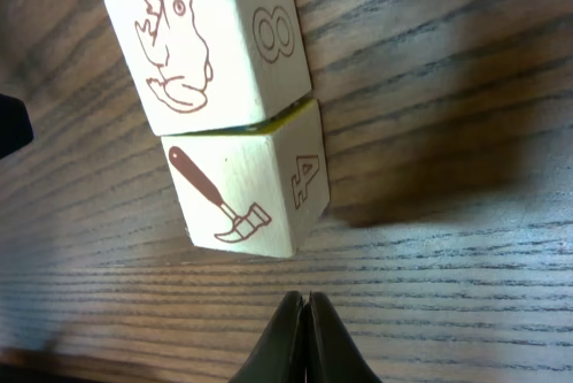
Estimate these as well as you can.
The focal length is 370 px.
the block @ (250, 176) left or right of hand: left
Image-frame vertical shift to point the jaws at the block @ (250, 176): up
